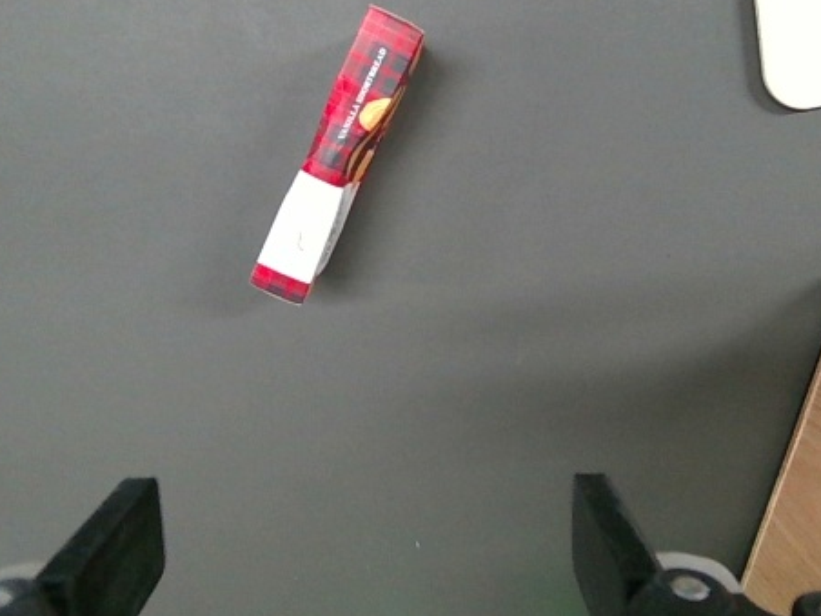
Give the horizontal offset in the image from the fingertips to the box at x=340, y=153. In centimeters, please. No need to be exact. 4 centimeters to the left to line up with the box at x=340, y=153.
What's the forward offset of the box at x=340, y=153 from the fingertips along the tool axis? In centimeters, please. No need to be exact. 34 centimeters from the fingertips.
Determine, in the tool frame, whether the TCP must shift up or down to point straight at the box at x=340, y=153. To aim directly at the box at x=340, y=153, the end effector must shift, in its own frame, up.
